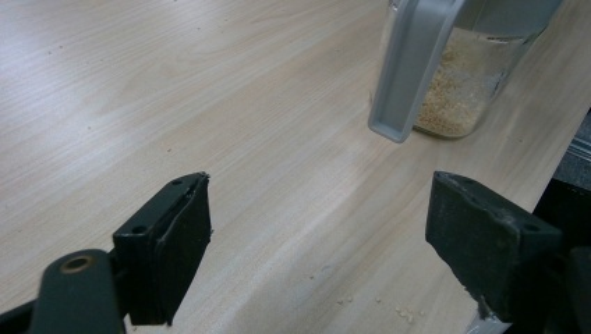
I want to know how far the surface at (512, 195) is from the camera. (in millimeters) Answer in a sentence. The surface at (512, 195) has a depth from the camera of 163mm.
Could you estimate how far the surface at (165, 230) is from the camera? (in millimeters) Answer in a sentence. The distance from the camera to the surface at (165, 230) is 68mm.
Is the surface at (151, 81) or is the surface at (321, 131) the farther one from the camera? Answer in a sentence. Of the surface at (151, 81) and the surface at (321, 131), the more distant from the viewpoint is the surface at (151, 81).
What's the length of the vector from the surface at (512, 195) to the surface at (489, 212)? (in millimeters) Answer in a sentence. The segment joining the surface at (512, 195) and the surface at (489, 212) has a length of 117mm.
Work out which of the surface at (110, 159) and the surface at (489, 212) is closer to the camera. Answer in a sentence. In this photo, of the surface at (110, 159) and the surface at (489, 212), the one closer to the camera is the surface at (489, 212).
Tell me the distance from the camera to the surface at (522, 219). (in millimeters) Answer in a sentence. The surface at (522, 219) lies at roughly 67mm from the camera.
